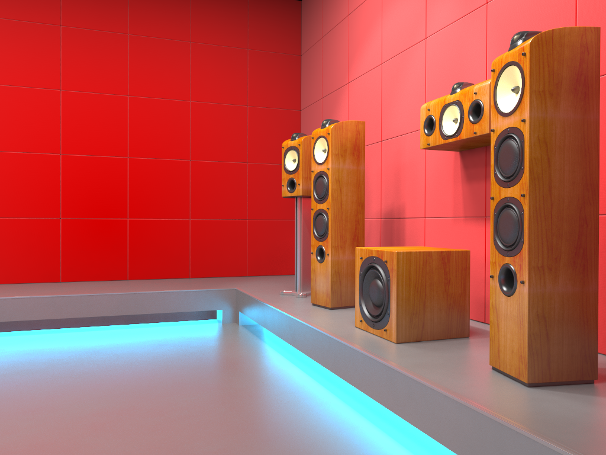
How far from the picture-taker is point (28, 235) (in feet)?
13.2

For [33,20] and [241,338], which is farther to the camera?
[33,20]

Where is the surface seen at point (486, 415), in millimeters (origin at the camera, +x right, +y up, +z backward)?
(452, -460, -1290)

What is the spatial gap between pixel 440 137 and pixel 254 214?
2.50 metres

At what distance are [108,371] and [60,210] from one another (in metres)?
2.02

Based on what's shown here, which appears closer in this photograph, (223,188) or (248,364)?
(248,364)

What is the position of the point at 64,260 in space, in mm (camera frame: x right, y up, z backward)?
(-1870, -262, -4110)

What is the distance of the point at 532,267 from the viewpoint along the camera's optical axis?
1495 mm

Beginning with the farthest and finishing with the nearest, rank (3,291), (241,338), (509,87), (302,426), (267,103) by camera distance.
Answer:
1. (267,103)
2. (3,291)
3. (241,338)
4. (302,426)
5. (509,87)

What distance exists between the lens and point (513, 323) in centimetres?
156

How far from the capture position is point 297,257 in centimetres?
340

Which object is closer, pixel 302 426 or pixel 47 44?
pixel 302 426

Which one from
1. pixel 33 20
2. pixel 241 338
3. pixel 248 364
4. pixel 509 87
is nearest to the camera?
pixel 509 87

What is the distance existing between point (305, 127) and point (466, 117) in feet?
8.43

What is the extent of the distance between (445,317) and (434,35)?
158cm

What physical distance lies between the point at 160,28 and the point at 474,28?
2.79m

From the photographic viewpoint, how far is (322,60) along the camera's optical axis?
4327 mm

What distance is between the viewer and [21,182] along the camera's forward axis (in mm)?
4003

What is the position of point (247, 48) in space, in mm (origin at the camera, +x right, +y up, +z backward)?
(-491, 1573, -4612)

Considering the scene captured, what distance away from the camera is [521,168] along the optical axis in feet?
5.01

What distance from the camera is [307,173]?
10.9ft

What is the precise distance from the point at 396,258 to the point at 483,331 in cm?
59

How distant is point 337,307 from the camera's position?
2856 millimetres
